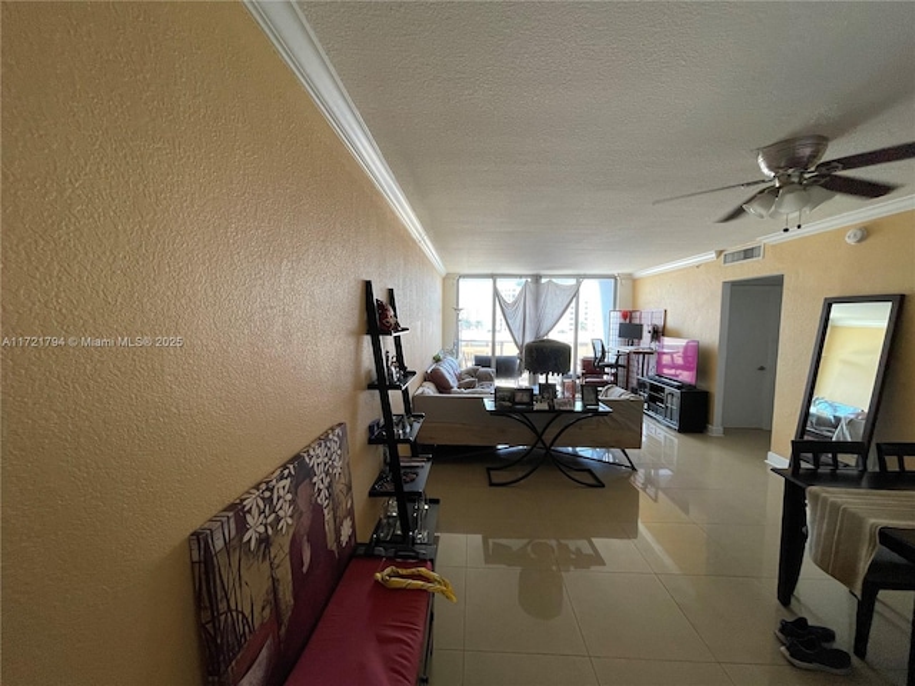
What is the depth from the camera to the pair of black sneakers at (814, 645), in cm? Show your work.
Edge pixels: (775, 631), (852, 665)
Actual span across the view ≈ 37.9 cm
Span in pixels = √((852 − 775)² + (665 − 631)²) = 84 px
Focal length ≈ 370 px
Depth = focal length × actual span / span in pixels = 370 × 37.9 / 84 = 166.9 cm
